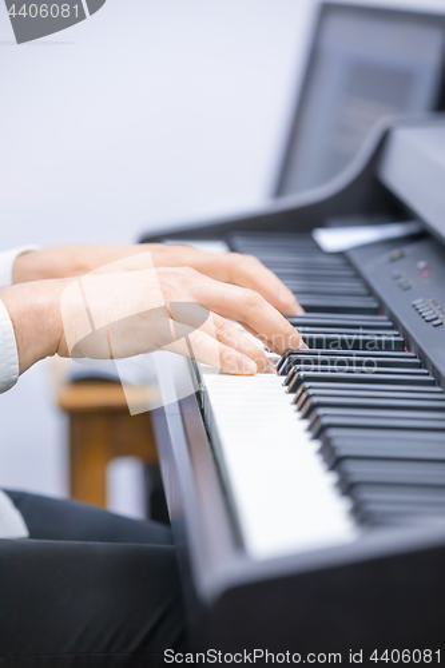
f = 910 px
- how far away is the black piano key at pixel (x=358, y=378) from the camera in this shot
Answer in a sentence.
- That's 52.7 centimetres.
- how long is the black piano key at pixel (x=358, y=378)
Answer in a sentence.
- I'd guess 8.5 centimetres.
